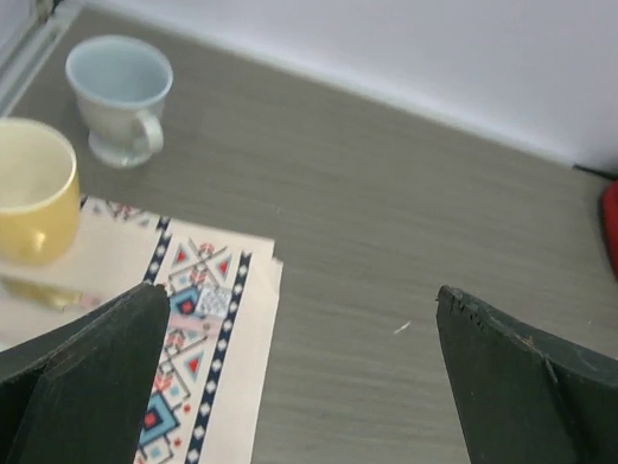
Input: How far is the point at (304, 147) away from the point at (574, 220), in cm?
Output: 39.0
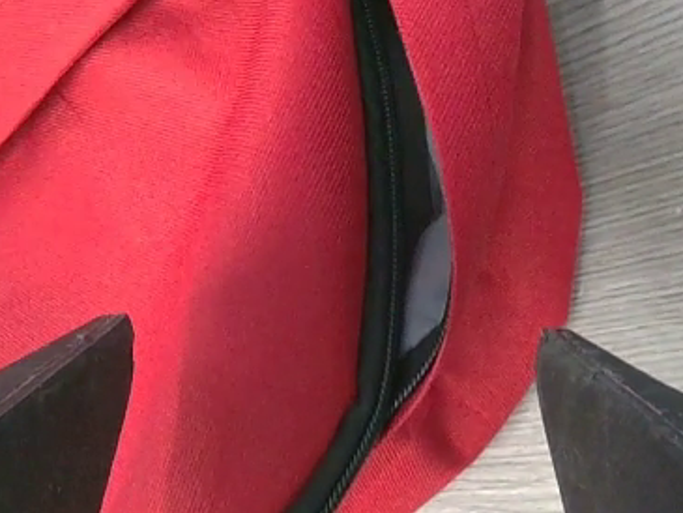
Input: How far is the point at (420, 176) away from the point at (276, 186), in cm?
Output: 3.7
